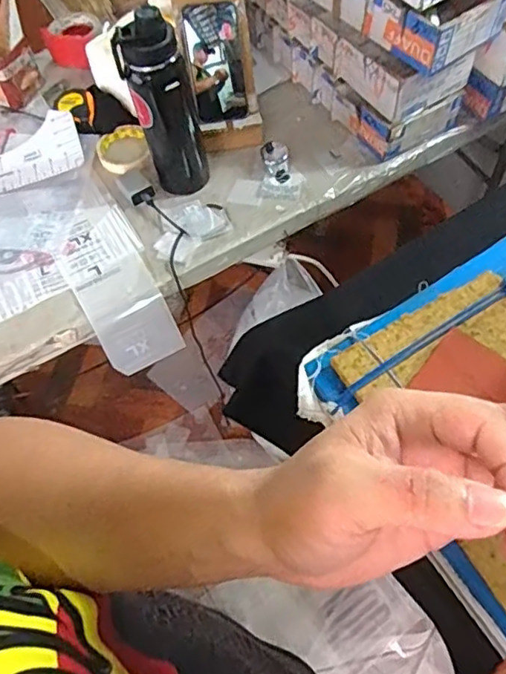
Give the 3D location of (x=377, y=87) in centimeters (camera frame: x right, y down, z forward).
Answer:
(18.1, -36.6, 79.6)

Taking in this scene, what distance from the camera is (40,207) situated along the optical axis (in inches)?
35.08

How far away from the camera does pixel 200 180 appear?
886 millimetres

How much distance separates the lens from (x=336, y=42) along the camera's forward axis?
79.7cm

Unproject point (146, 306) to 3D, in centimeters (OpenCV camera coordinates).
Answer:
(-14.7, -4.5, 81.5)

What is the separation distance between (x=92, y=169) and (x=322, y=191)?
36.7 centimetres

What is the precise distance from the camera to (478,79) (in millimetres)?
837

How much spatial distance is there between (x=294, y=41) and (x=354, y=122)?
188 millimetres

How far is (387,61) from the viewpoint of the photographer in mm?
816

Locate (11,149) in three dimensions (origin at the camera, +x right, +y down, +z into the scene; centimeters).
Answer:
(-39.6, -31.2, 94.7)

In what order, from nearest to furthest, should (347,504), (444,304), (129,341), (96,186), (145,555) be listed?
(347,504), (145,555), (444,304), (129,341), (96,186)

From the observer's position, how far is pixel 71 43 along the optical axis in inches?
41.14

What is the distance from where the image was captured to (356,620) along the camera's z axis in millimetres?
1271

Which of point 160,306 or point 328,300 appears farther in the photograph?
point 160,306

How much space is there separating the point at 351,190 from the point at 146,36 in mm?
375

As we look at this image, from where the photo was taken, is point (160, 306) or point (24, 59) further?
point (24, 59)

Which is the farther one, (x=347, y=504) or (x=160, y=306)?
(x=160, y=306)

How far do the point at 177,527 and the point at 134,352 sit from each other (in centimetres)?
54.5

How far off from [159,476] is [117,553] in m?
0.042

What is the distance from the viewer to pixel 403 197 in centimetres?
186.7

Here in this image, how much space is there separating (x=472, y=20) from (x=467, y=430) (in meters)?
0.675

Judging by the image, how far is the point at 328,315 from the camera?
624 millimetres

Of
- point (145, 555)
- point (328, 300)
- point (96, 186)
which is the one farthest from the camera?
point (96, 186)
